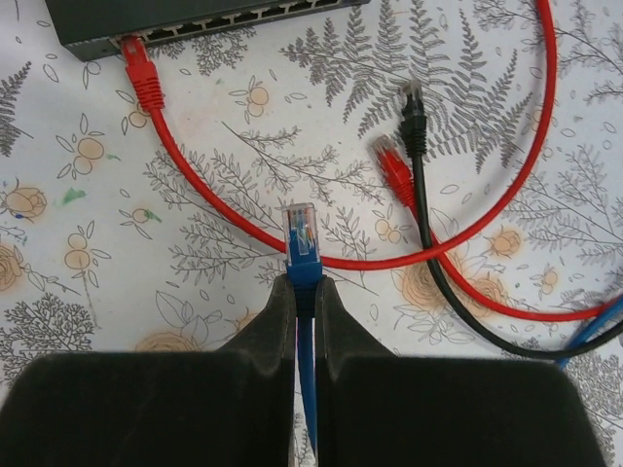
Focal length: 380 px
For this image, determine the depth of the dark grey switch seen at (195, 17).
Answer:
About 180 millimeters.
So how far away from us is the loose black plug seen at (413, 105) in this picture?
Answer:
About 215 millimeters.
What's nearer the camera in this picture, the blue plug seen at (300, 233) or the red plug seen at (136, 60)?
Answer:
The blue plug.
